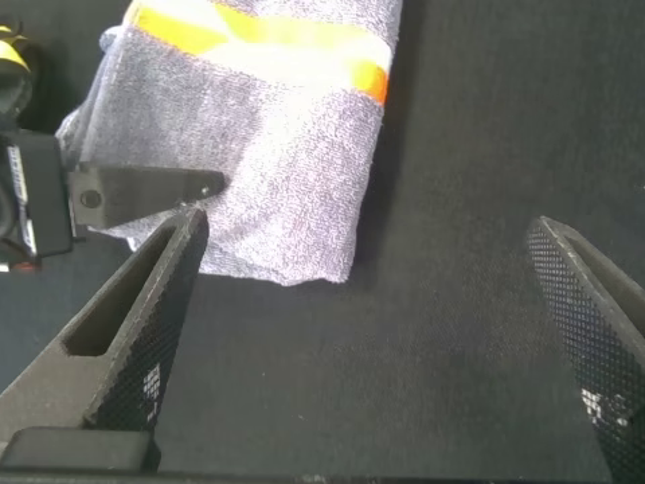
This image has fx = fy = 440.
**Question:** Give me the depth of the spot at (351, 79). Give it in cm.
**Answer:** Roughly 23.9 centimetres.

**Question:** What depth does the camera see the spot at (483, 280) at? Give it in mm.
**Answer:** Roughly 249 millimetres.

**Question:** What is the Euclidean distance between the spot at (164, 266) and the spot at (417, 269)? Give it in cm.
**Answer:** Roughly 18.2 centimetres.

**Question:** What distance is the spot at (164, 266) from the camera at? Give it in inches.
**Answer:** Roughly 3.9 inches.

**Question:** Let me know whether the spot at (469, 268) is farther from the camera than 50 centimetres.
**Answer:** No.

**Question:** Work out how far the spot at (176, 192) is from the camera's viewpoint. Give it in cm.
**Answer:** Roughly 21.8 centimetres.

